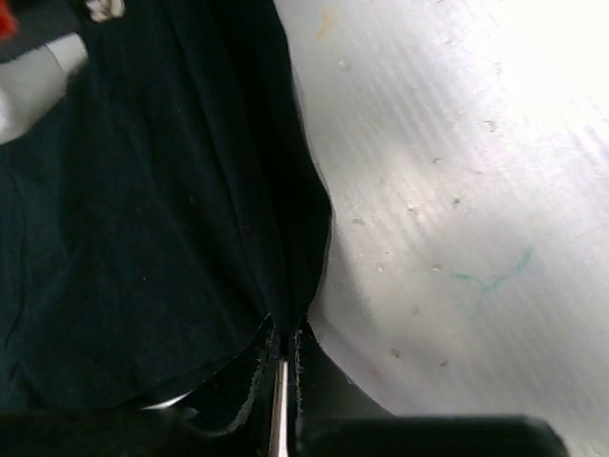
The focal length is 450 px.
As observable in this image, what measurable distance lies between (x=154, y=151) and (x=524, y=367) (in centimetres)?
15.1

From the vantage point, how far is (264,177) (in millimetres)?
155

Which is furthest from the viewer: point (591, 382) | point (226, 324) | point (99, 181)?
point (99, 181)

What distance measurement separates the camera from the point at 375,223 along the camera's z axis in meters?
0.142

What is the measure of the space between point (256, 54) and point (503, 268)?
107 mm

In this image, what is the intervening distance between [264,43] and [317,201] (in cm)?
5.7

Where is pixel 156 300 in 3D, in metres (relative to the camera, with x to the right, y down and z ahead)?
(-0.061, 0.030, 0.183)

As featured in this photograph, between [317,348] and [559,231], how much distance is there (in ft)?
0.241

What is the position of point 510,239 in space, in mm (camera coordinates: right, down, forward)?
(59, 3, 125)

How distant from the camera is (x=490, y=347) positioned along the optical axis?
0.129 meters

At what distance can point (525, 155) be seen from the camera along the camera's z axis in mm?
122

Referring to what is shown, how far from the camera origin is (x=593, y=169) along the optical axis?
115 millimetres

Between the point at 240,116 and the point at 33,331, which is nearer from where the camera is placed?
the point at 240,116

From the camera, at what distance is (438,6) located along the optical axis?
0.424 ft

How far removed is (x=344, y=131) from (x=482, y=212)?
0.050 meters

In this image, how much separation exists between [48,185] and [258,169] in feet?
0.352

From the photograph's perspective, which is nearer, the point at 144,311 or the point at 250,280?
the point at 250,280

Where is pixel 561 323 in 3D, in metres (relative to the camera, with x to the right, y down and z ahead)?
(0.072, 0.026, 0.120)

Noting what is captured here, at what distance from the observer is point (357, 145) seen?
0.143 meters

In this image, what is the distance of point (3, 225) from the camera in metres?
0.218

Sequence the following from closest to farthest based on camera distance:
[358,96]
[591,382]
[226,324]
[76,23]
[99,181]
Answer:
[76,23] → [591,382] → [358,96] → [226,324] → [99,181]

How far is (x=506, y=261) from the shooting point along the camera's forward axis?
126 millimetres

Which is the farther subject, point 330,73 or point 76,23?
point 330,73
